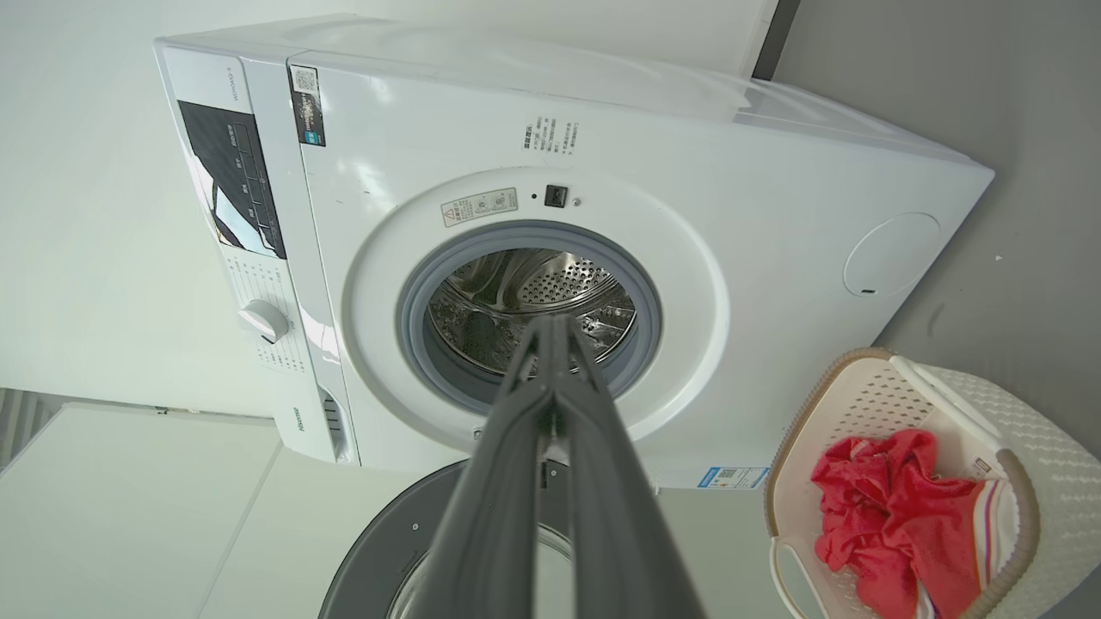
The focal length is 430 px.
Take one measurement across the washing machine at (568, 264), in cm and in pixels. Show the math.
Real size ≈ 81.1 cm
Endpoints: (209, 224), (901, 302)
Size in pixels = √((901 - 209)² + (302 - 224)²) = 696 px
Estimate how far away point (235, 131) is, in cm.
38.2
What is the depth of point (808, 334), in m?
0.54
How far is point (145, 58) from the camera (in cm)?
79.2
